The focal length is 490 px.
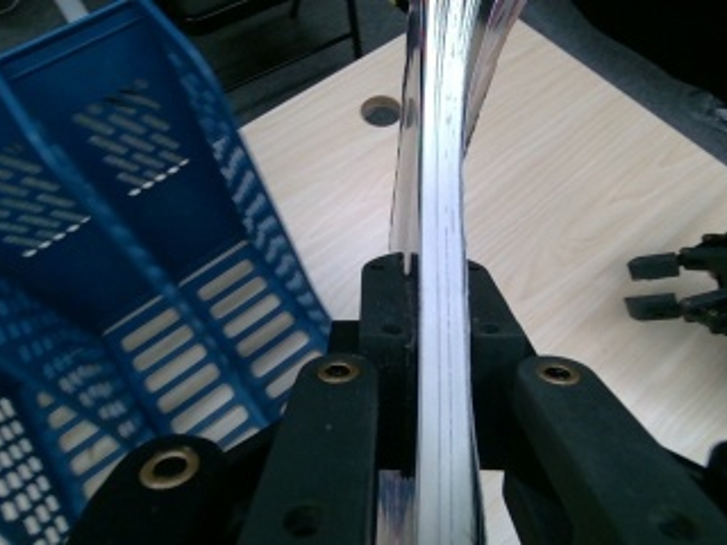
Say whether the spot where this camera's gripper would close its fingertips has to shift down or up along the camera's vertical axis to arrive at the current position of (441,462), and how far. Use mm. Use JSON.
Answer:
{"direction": "down", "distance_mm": 19}

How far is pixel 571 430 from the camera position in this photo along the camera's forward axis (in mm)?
61

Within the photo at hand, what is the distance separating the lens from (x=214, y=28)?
1058 millimetres

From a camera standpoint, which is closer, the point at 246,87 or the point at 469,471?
the point at 469,471

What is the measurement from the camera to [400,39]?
64.5cm

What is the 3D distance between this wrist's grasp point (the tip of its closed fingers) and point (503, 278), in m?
0.398

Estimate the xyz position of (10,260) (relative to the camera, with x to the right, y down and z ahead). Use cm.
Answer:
(-24.6, -0.9, 34.9)

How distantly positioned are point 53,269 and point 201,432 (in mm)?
178

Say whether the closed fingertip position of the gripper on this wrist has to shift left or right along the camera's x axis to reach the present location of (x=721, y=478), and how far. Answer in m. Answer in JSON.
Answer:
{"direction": "right", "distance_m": 0.029}

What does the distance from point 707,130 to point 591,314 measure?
121.9cm

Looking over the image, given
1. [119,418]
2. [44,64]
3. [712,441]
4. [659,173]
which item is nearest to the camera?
[44,64]

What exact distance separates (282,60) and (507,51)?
1.090m

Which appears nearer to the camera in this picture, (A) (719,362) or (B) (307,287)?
(B) (307,287)

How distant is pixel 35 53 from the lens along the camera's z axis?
267 mm

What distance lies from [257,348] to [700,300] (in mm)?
377

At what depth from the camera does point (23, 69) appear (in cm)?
27.0

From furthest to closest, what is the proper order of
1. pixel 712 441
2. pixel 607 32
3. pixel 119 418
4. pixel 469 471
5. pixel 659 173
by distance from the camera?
pixel 607 32, pixel 659 173, pixel 712 441, pixel 119 418, pixel 469 471

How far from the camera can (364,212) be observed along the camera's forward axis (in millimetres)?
528

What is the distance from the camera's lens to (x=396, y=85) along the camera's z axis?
1.998 feet

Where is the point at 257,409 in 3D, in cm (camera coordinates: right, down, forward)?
(-9.2, 12.1, 43.6)

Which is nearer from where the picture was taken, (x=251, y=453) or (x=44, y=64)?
(x=251, y=453)

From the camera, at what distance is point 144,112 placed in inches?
13.10

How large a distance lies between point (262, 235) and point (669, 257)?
1.174 ft

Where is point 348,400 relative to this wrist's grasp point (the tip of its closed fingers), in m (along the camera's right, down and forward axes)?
(-0.015, 0.010, -0.045)

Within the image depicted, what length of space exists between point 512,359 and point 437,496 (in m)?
0.026

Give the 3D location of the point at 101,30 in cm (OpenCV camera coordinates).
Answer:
(-14.7, -13.5, 27.9)

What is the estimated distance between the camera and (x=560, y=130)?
1.872 ft
